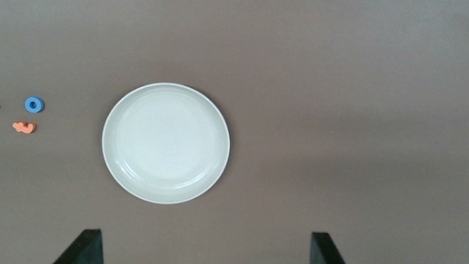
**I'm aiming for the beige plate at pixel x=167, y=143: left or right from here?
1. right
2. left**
2

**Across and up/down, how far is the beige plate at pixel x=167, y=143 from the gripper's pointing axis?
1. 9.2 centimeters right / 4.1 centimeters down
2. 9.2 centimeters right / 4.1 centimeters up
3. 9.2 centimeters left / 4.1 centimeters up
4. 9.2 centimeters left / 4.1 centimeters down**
4

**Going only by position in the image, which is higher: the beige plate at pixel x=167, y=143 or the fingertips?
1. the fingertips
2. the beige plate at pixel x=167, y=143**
2

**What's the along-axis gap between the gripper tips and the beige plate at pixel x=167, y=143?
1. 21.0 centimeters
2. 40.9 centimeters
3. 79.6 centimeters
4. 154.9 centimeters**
2

